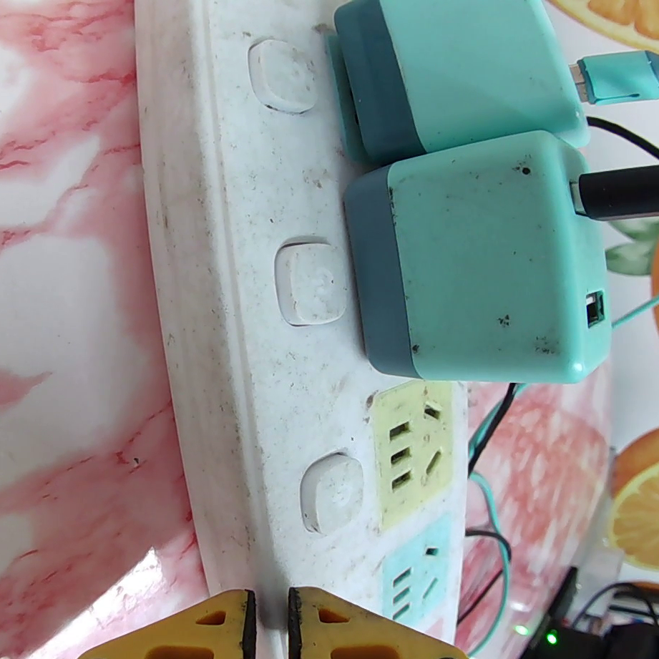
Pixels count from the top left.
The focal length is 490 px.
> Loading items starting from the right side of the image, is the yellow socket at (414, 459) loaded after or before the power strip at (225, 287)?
before
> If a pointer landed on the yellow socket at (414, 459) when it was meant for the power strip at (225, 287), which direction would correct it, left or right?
left
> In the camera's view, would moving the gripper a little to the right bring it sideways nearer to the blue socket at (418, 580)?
yes
